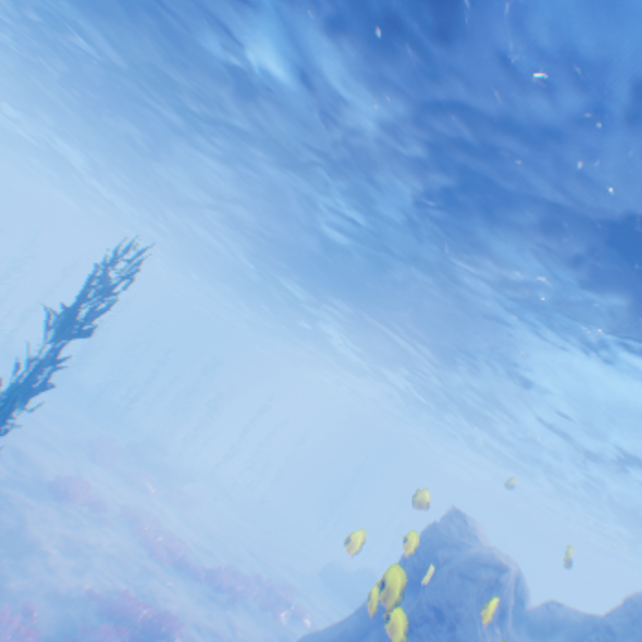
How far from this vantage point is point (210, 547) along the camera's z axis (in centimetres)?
2877

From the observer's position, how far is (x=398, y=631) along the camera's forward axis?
778cm

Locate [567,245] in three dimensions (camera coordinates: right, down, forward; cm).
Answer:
(551, -169, 1232)

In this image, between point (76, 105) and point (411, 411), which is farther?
point (411, 411)

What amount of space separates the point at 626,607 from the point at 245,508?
35.5m

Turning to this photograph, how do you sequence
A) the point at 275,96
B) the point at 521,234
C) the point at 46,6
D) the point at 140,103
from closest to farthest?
the point at 521,234 < the point at 275,96 < the point at 46,6 < the point at 140,103

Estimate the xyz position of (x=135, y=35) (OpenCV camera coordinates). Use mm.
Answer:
(-4993, -7980, 17244)

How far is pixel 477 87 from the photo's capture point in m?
9.92

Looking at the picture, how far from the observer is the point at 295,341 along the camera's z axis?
168ft

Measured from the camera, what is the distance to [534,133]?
32.7 feet

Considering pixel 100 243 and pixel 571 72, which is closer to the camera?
pixel 571 72

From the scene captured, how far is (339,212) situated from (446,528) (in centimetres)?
1015

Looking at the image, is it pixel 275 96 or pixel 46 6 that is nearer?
pixel 275 96

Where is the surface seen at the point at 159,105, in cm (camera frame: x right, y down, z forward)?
(-530, -738, 2102)

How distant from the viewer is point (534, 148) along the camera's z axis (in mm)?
10288

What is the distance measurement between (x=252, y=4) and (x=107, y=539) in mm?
17656

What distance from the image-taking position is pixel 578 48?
7.85 meters

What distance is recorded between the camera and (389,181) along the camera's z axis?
1509cm

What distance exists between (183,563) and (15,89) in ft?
80.7

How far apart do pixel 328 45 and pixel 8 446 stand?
2083 cm

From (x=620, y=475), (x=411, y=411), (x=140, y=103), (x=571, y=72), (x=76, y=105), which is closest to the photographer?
(x=571, y=72)

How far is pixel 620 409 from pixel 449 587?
9833mm

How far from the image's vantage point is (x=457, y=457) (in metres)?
54.3
